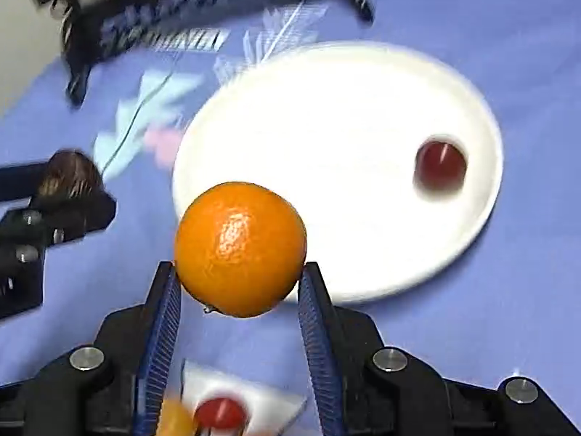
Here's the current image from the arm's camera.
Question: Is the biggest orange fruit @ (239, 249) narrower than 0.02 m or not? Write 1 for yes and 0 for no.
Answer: 0

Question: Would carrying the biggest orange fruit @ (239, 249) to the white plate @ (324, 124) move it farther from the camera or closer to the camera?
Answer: farther

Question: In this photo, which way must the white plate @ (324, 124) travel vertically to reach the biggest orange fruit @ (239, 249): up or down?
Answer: down

